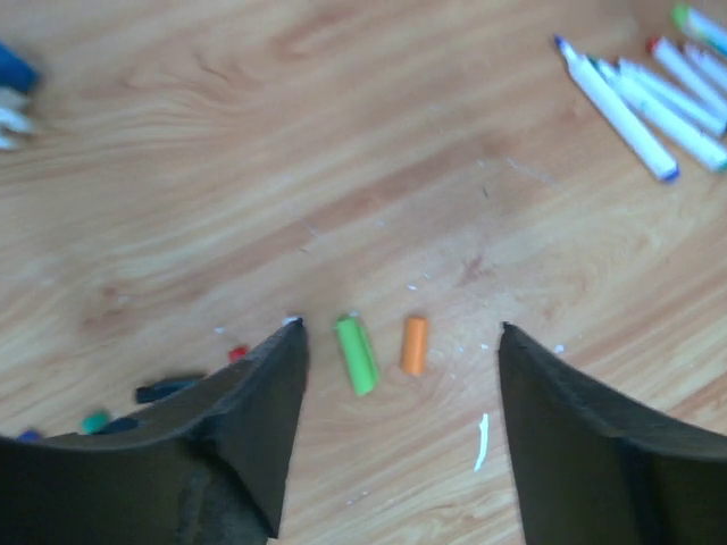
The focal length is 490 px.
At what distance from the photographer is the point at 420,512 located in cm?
27.7

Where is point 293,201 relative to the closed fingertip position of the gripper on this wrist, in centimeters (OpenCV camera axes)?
(-5.0, -5.8, 12.4)

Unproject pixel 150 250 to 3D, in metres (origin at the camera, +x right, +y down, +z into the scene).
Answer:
(-0.111, -0.012, 0.268)

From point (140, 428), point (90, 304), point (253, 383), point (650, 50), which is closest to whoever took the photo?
point (140, 428)

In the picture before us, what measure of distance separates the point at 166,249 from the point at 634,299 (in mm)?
272

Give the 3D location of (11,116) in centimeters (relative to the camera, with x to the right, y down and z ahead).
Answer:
(-16.3, -7.3, 24.3)

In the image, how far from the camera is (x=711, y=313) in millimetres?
291

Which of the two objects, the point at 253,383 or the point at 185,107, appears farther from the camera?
the point at 185,107

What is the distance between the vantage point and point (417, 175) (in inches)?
10.94

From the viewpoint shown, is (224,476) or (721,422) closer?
(224,476)

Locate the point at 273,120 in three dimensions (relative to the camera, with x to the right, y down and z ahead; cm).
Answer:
(-4.8, -8.2, 27.3)

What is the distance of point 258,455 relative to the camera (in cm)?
10.0

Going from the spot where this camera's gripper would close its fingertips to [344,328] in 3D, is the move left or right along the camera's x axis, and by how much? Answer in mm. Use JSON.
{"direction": "left", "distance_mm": 22}

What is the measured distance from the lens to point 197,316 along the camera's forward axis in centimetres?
26.9

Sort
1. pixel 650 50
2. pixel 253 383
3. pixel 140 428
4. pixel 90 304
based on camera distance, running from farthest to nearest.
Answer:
pixel 650 50 → pixel 90 304 → pixel 253 383 → pixel 140 428

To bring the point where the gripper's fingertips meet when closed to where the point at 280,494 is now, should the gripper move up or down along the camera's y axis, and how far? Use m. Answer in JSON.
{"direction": "down", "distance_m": 0.034}

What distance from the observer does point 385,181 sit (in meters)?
0.277

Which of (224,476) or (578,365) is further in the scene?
(578,365)

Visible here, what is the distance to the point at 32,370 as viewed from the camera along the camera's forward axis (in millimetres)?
263

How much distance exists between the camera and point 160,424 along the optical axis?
0.078 m

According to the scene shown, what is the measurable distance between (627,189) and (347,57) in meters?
0.184

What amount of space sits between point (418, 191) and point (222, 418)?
21.6 cm

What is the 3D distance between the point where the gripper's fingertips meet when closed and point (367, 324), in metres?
0.128

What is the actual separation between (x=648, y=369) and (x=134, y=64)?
34.1 cm

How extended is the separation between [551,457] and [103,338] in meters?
0.243

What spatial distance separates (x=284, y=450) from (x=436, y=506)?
0.625 ft

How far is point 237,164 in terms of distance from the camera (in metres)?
0.271
